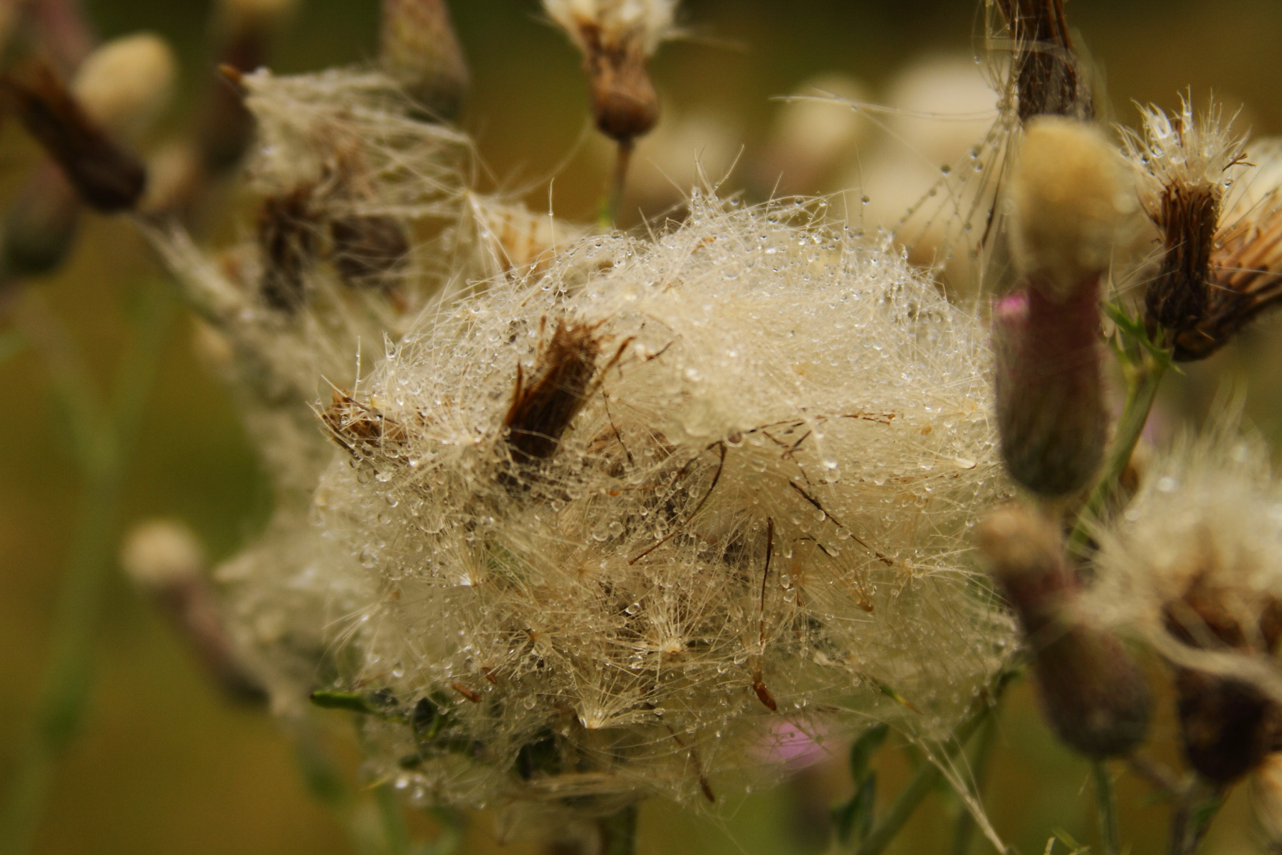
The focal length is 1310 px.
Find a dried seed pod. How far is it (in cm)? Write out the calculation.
Position in the image: (1058, 306)
Endpoints: (1045, 494), (1070, 122)
Size in the image = sqrt((1070 - 1045)^2 + (494 - 122)^2) = 373 px
Real size: about 2.0 cm
Depth = focal length * real size / size in the image = 1310 * 2.0 / 373 = 7.0 cm
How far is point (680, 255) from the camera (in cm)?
7.9
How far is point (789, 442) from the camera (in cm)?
7.3
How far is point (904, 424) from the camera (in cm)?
7.7
